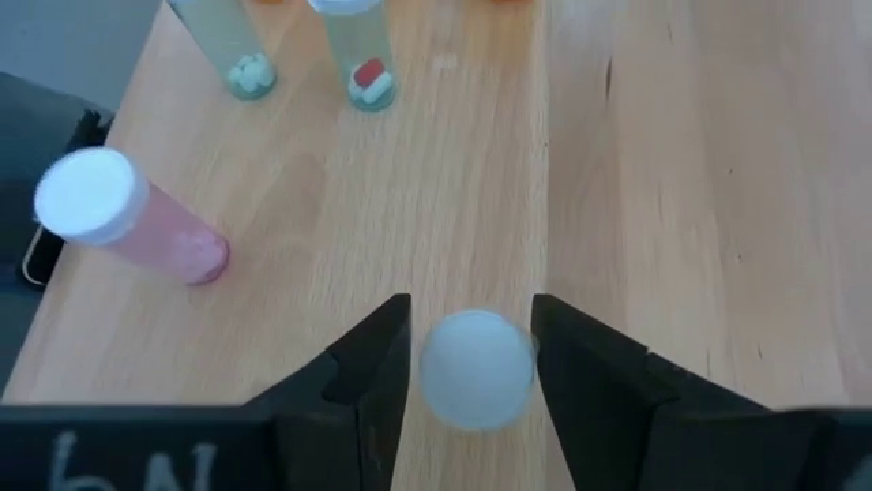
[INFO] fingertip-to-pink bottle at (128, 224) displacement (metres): 0.097 left; 0.018 up; 0.020 forward
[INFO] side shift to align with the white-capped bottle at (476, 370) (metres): 0.002 left
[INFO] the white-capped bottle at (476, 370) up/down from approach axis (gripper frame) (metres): 0.006 down
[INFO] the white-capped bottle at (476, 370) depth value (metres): 0.099
